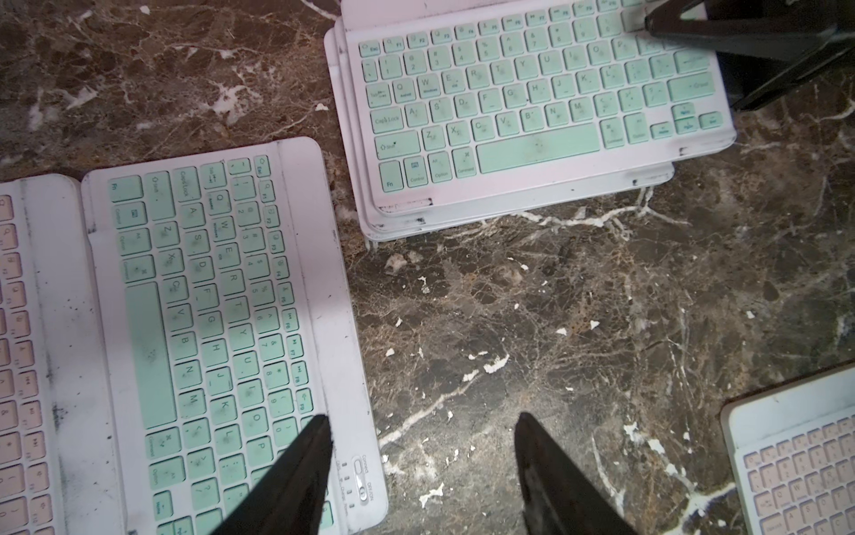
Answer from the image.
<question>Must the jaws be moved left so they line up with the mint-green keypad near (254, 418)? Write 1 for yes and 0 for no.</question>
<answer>1</answer>
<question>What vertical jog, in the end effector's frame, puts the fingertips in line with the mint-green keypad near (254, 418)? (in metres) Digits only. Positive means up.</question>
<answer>-0.082</answer>
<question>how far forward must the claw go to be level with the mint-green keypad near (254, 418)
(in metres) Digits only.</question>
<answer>0.065</answer>
